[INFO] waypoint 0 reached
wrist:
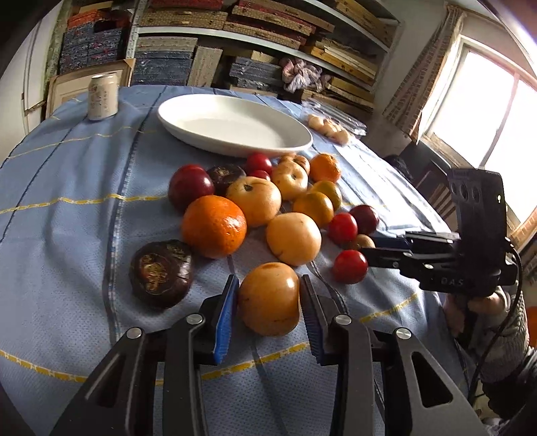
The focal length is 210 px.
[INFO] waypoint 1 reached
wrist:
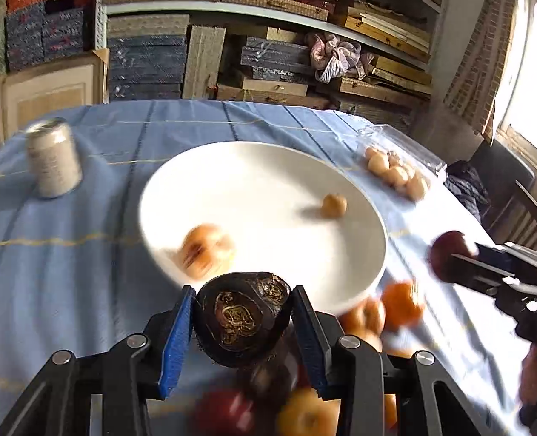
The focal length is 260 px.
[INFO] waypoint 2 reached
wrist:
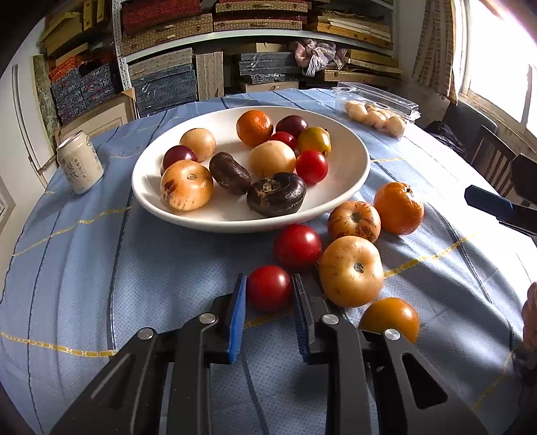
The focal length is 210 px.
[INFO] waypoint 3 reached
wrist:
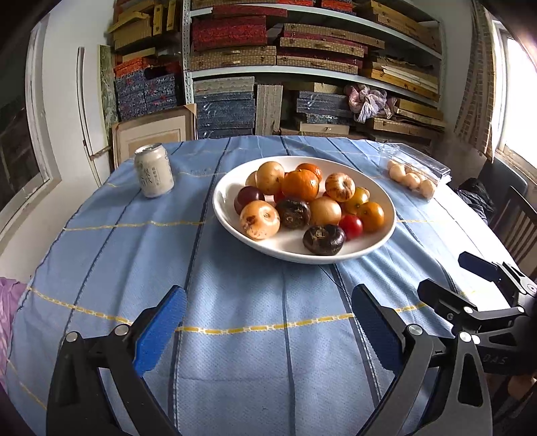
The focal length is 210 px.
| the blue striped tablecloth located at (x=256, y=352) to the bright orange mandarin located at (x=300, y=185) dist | 0.187 m. |
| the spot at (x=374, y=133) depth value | 1.185 m. |
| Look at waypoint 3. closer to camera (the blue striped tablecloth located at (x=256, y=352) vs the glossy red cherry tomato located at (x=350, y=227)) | The blue striped tablecloth. |
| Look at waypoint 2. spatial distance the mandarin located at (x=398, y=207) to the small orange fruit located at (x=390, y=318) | 0.092 m. |
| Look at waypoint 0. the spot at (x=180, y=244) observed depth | 0.126 m. |
